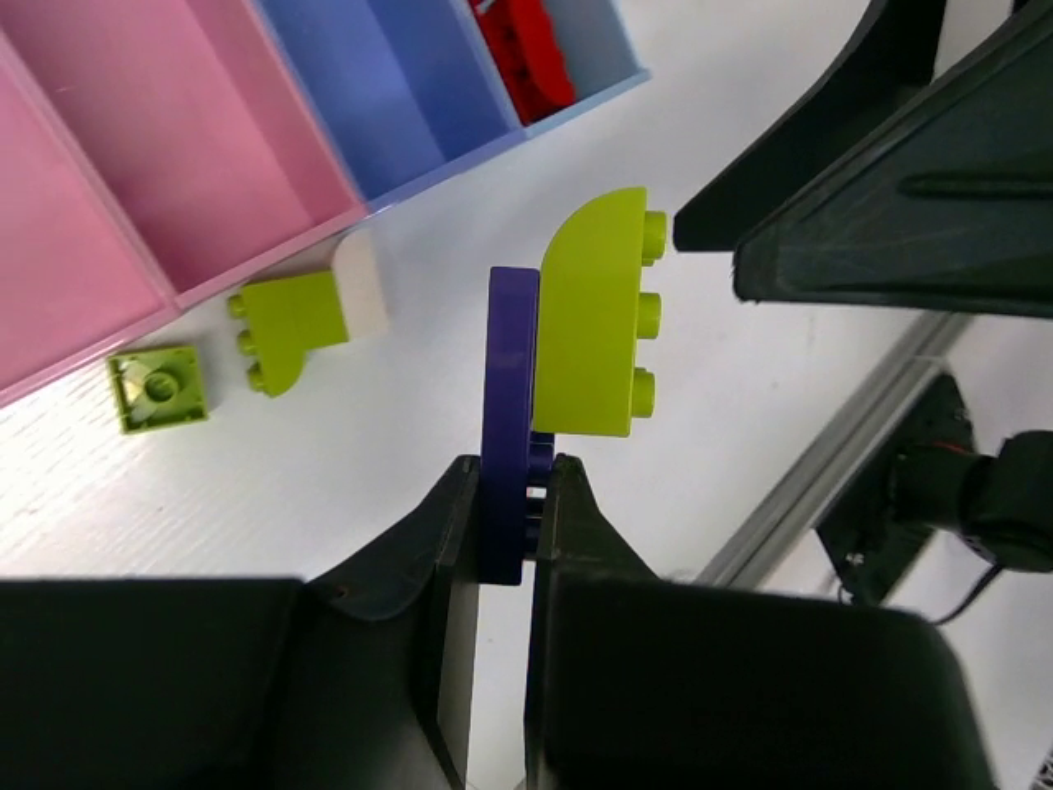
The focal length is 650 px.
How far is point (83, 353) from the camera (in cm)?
25.2
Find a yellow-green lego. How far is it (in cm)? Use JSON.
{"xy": [591, 321], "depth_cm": 12.3}
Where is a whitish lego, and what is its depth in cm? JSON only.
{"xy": [367, 283], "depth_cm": 28.3}
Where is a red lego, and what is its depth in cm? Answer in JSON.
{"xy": [522, 50], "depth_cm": 30.4}
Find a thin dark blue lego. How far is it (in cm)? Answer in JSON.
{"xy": [509, 353], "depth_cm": 12.4}
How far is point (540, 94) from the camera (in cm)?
31.2
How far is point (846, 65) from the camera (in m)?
0.194
